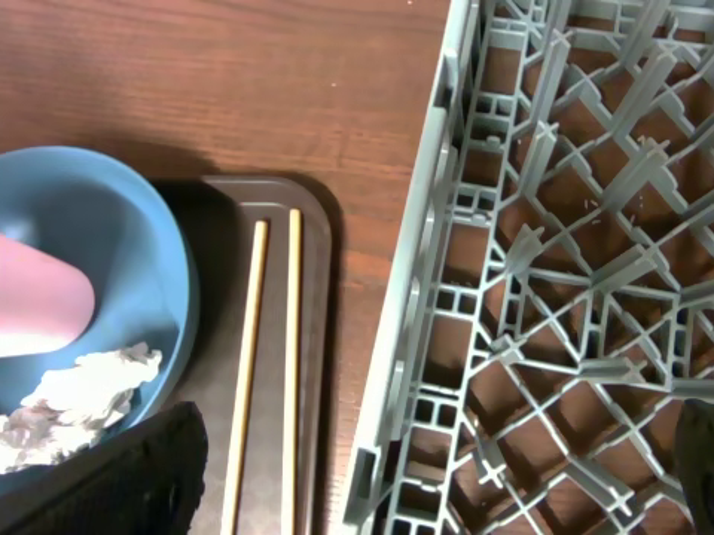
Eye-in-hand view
How far are the pincers' tips from the small light-blue bowl at 55,195 in centimetres? 34.1cm
